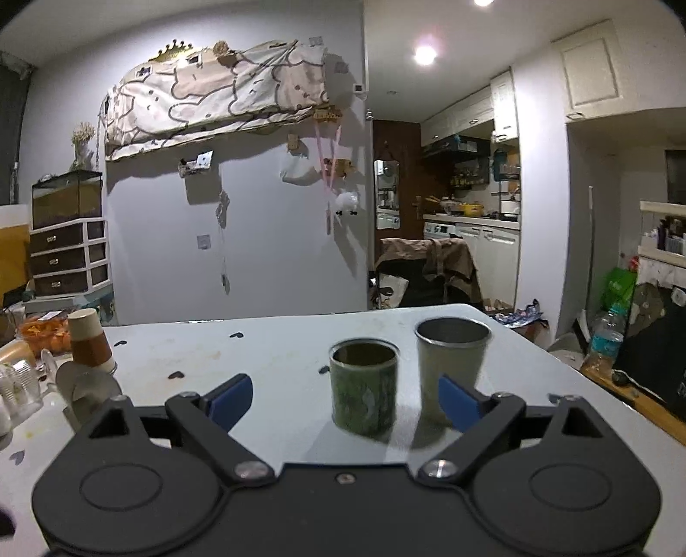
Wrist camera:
Prompt: How far does the camera sit from the point at (399, 83)? A rough figure will do.
Response: Depth: 7 ft.

Prompt: Taking 5 ft as the threshold, is the point at (395, 128) beyond it from the camera?
Response: Yes.

Prompt: Of the point at (357, 268) and the point at (222, 329), which has the smaller depth?
Response: The point at (222, 329).

Prompt: How far is it from the point at (399, 83) over to the point at (359, 277)? A rough figure will do.
Response: roughly 6 ft

Prompt: Could you estimate how far the point at (359, 277) is from the camera? A rough figure will do.
Response: Close to 4 ft.

Prompt: Find the distance between the point at (307, 126) and the camera. A rough figure will do.
Response: Somewhere near 4 ft.

Prompt: Find the distance between the point at (508, 56) and the camera. A rough figure will do.
Response: About 5 ft from the camera.

Prompt: Quick check: how far is the point at (222, 329) from the point at (307, 126)? A rough figure will do.
Response: ~3 ft

